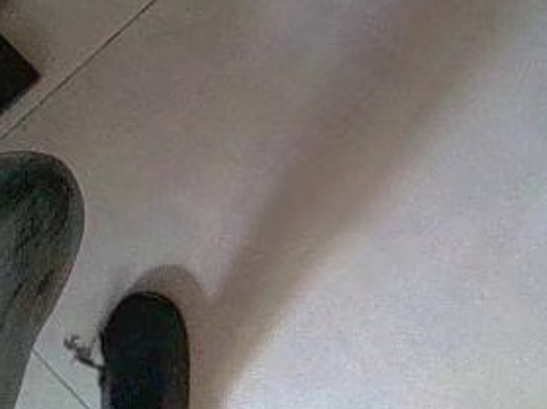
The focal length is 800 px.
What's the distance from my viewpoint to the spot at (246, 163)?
That's 0.657 m.

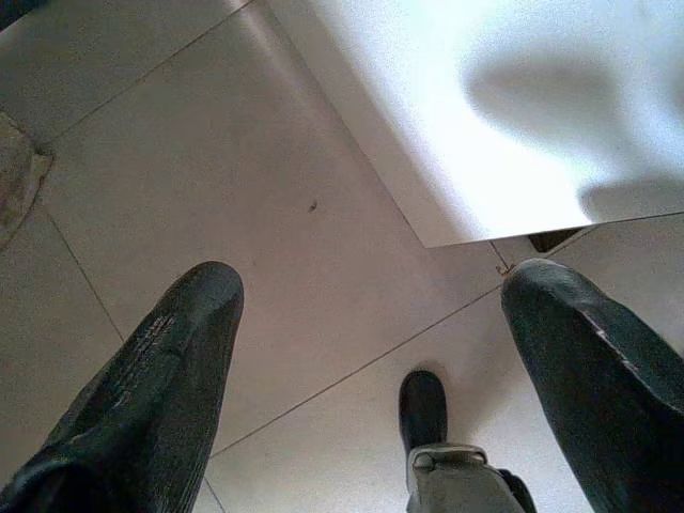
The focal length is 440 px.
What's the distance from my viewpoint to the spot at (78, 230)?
That's 0.696 m.

